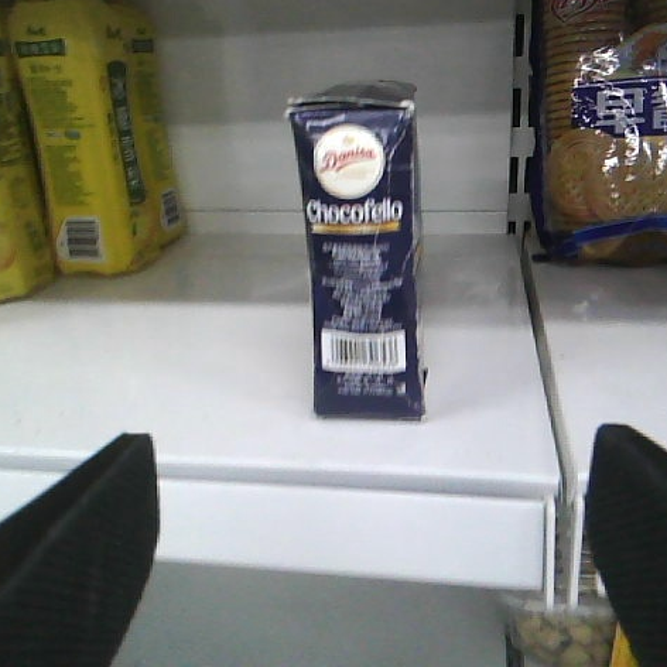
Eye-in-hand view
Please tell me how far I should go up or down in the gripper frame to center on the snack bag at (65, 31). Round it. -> You'd move 8 centimeters up.
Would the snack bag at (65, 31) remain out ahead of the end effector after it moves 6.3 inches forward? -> yes
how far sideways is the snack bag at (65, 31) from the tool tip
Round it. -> Best guess: 18 centimeters to the left.
